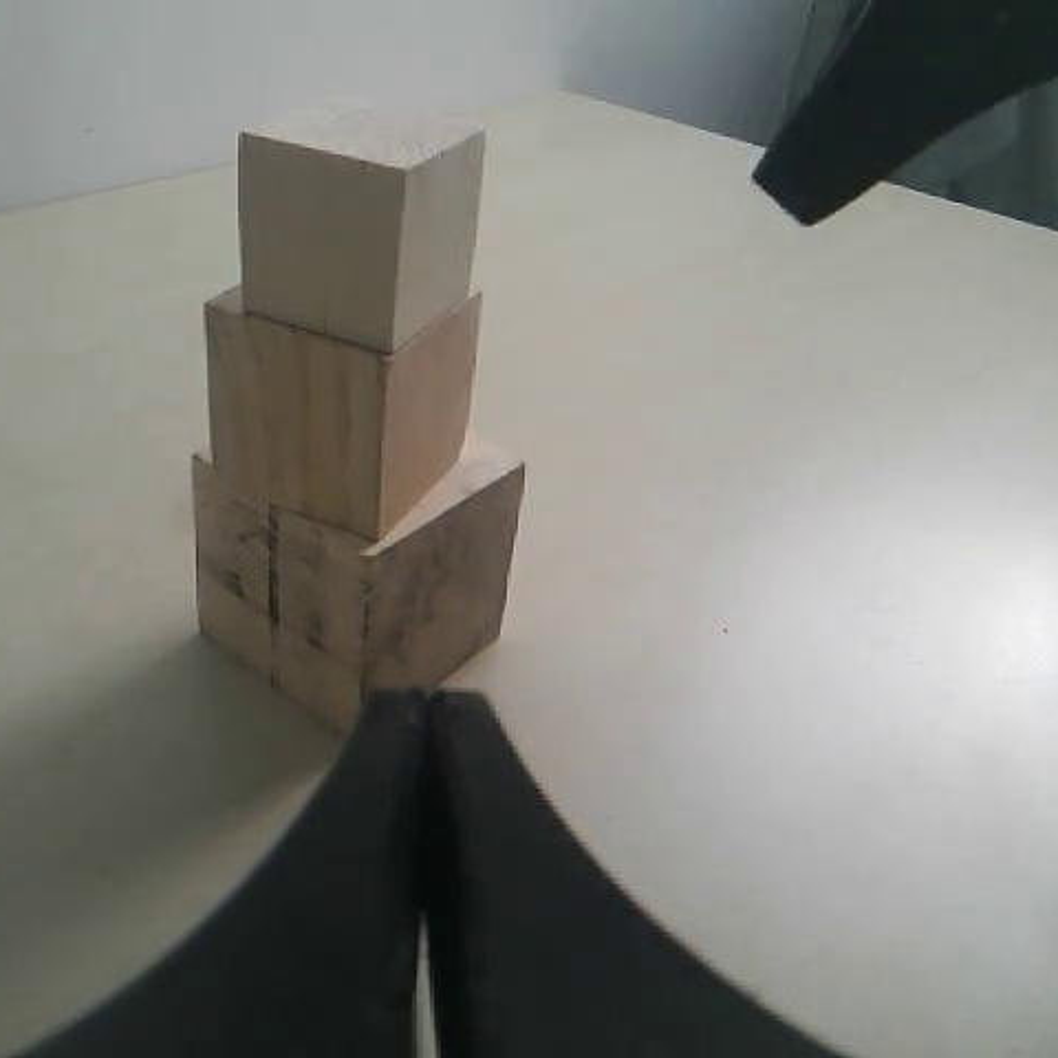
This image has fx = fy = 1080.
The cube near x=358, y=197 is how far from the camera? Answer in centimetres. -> 26.8
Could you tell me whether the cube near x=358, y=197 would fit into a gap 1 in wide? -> No.
